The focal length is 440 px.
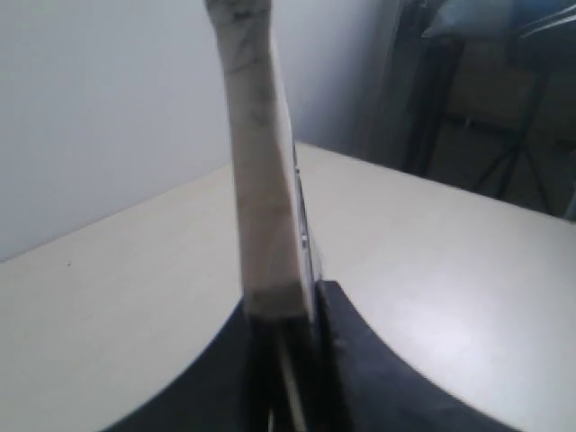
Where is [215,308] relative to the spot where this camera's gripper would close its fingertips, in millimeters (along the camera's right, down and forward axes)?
(-81, 94, 376)

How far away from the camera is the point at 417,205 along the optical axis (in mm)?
795

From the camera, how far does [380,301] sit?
537mm

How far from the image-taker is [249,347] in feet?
0.274

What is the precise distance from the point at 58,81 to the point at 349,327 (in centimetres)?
52.3

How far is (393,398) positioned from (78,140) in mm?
575

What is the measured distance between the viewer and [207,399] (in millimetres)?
67

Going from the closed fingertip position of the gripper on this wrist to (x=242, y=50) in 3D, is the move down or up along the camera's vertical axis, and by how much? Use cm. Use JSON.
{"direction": "up", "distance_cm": 5.8}

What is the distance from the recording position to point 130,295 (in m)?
0.502

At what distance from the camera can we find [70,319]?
18.05 inches

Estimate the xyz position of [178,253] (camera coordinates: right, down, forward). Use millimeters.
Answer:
(-142, 76, 585)

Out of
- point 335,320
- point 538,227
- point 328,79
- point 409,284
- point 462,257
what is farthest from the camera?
point 328,79

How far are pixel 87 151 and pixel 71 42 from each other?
0.137 meters

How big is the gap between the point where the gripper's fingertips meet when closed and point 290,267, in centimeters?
4.4

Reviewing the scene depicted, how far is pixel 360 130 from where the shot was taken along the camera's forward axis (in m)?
1.394

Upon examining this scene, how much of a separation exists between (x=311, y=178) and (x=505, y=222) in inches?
13.76

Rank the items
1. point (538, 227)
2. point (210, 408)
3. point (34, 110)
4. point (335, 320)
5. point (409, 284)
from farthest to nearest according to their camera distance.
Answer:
point (538, 227)
point (409, 284)
point (34, 110)
point (335, 320)
point (210, 408)

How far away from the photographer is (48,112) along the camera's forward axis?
1.680 ft

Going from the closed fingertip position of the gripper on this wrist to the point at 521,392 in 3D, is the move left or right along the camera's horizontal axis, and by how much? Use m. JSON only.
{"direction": "right", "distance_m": 0.224}

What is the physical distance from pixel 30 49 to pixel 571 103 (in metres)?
3.063

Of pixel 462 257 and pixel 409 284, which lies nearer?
pixel 409 284

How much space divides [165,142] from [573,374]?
23.54 inches

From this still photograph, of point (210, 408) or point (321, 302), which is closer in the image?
point (210, 408)

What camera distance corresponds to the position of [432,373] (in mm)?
442

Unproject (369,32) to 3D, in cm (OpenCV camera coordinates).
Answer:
(21.7, -42.6, 116.5)

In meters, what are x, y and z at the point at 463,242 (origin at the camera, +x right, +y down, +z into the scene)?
(0.274, 0.072, 0.688)

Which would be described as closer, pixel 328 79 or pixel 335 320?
pixel 335 320
